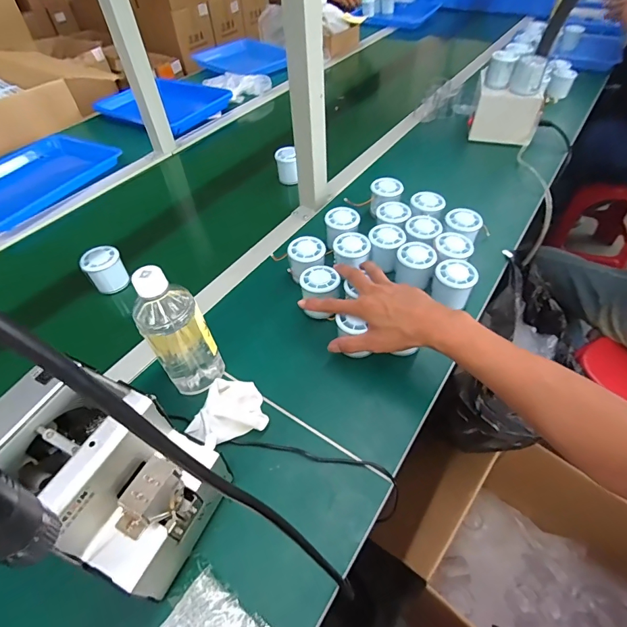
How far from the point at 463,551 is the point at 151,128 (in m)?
1.27

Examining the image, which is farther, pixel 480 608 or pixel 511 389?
pixel 480 608

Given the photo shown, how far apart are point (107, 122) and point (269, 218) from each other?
645 mm

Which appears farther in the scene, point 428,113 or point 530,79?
point 428,113

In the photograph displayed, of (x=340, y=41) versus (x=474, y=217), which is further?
(x=340, y=41)

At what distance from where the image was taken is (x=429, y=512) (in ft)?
2.49

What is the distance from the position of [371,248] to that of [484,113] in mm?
505

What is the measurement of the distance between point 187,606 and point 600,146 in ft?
5.18

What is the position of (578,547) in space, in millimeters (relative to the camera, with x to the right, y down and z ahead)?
(631, 559, 916)

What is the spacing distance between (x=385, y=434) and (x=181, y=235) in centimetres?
81.0

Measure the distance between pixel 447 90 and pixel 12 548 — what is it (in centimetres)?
115.8

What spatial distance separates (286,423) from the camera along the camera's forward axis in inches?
18.33

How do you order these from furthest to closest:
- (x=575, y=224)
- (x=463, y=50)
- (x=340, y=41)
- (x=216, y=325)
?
1. (x=463, y=50)
2. (x=575, y=224)
3. (x=340, y=41)
4. (x=216, y=325)

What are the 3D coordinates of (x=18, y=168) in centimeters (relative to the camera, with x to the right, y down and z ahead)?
(-71.3, -35.0, 92.8)

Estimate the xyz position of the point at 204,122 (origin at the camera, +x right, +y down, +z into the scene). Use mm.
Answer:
(-292, -511, 1028)

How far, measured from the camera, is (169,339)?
0.43m

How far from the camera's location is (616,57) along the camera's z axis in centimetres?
115.4

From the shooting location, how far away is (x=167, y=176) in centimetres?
96.4

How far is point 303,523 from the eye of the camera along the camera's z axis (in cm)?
40.3

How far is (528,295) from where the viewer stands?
0.88 meters

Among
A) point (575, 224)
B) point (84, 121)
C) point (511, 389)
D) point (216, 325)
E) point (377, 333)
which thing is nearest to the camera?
point (511, 389)

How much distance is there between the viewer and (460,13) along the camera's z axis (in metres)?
1.74

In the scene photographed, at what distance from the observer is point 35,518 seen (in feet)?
0.74
